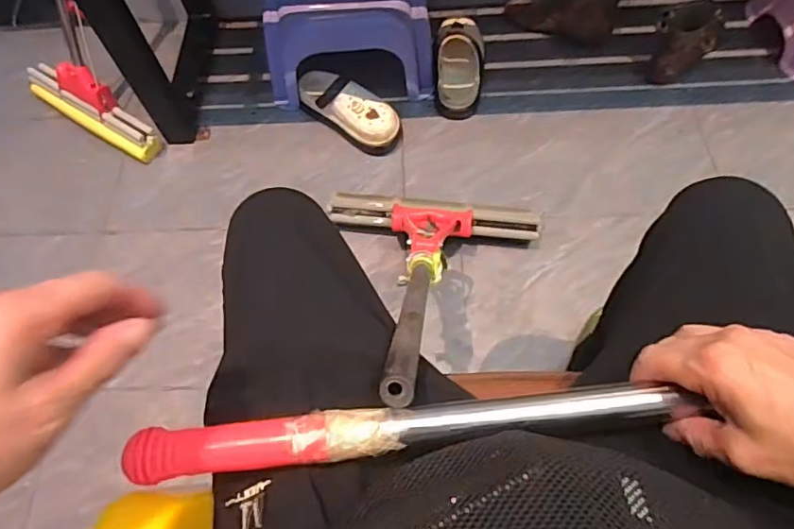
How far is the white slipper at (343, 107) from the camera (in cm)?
115.5
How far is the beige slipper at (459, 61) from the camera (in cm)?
120.9
